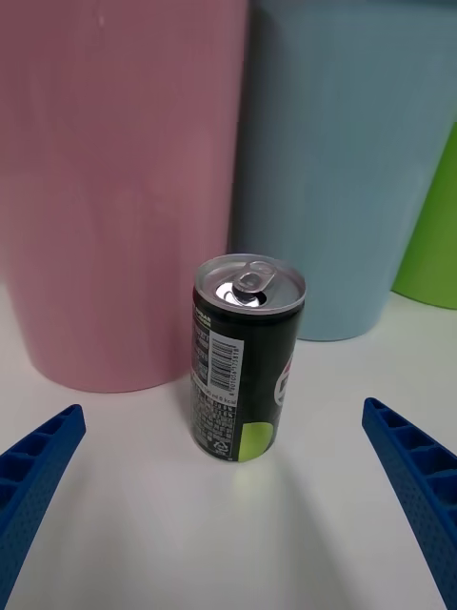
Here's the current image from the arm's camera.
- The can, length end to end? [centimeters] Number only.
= 11.3
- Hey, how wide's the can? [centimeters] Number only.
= 4.9
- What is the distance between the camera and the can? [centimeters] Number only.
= 16.4
